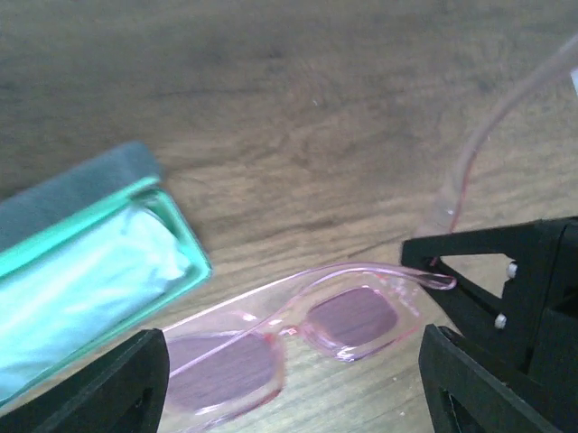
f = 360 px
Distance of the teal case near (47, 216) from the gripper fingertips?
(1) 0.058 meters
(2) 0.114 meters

2

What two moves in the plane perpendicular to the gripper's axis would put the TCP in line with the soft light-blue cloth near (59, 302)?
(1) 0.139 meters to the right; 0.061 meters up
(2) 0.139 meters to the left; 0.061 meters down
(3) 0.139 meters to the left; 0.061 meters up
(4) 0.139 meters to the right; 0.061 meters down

2

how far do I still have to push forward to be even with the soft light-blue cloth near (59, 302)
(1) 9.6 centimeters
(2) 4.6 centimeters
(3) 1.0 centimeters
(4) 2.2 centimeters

1

